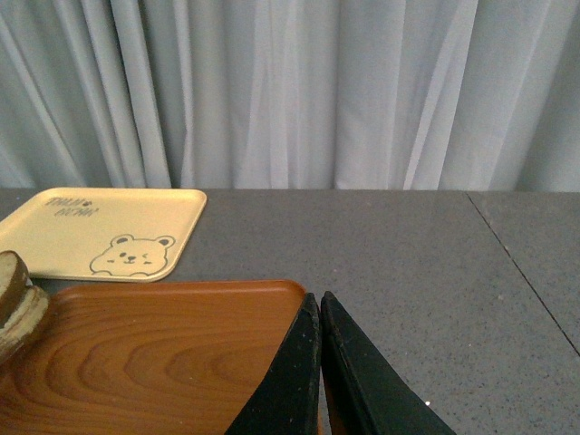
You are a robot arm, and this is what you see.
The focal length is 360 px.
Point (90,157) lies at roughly 66 cm from the camera.
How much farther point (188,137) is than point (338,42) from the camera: 8 cm.
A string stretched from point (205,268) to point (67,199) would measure 34 cm.
